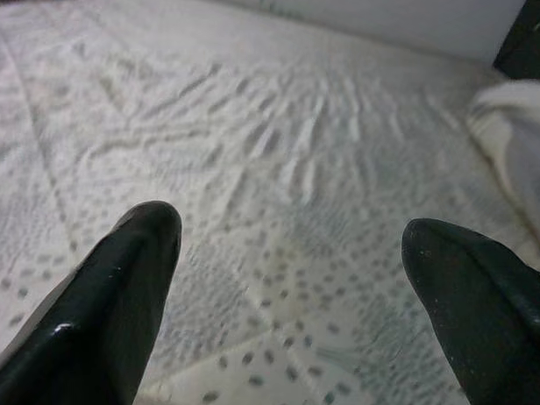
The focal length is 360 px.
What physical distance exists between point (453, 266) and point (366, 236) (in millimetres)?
283

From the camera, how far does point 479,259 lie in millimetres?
70

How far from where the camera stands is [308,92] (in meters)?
0.68

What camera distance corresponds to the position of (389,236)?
36.1 cm

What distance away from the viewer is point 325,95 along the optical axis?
0.68 metres

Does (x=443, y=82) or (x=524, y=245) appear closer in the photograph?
(x=524, y=245)

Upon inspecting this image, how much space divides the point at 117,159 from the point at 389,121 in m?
0.47

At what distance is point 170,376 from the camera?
21.3 centimetres

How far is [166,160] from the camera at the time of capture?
396mm

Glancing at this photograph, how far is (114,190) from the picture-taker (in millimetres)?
340

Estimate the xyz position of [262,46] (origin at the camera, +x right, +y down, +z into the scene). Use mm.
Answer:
(-18, -401, 908)

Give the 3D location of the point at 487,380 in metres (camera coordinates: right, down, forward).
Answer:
(0.041, 0.034, 0.066)

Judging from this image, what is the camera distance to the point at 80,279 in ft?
0.21

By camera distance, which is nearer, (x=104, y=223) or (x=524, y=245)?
(x=104, y=223)

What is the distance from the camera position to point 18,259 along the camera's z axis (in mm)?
259

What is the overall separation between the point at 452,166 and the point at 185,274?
0.44 m

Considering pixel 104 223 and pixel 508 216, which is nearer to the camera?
pixel 104 223

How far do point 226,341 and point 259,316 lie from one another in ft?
0.10

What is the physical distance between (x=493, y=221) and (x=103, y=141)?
0.47 meters

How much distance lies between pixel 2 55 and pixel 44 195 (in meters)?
0.39

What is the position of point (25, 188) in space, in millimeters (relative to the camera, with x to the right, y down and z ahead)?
(-220, -12, 320)

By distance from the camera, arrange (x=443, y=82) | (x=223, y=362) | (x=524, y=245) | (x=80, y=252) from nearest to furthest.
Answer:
(x=223, y=362), (x=80, y=252), (x=524, y=245), (x=443, y=82)

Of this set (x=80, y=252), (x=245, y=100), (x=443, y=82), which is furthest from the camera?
(x=443, y=82)
